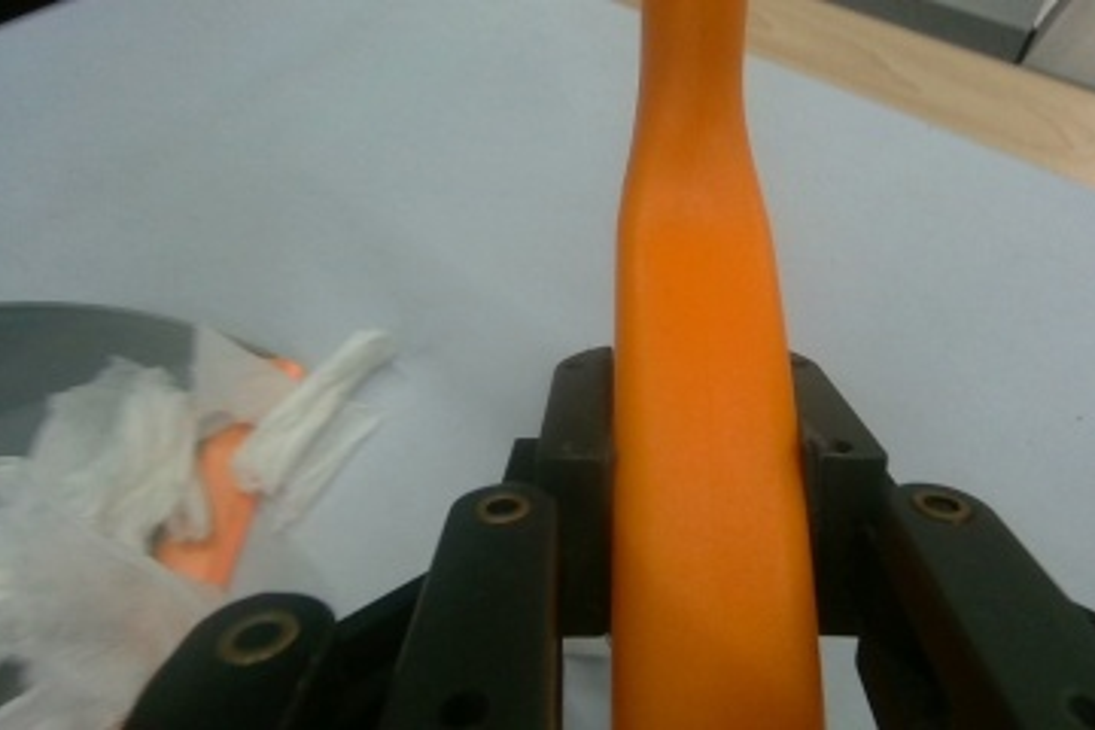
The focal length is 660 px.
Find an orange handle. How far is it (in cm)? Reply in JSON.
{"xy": [716, 603], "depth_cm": 7.1}
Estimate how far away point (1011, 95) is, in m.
0.305
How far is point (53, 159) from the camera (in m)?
0.264
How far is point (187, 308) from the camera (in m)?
0.217
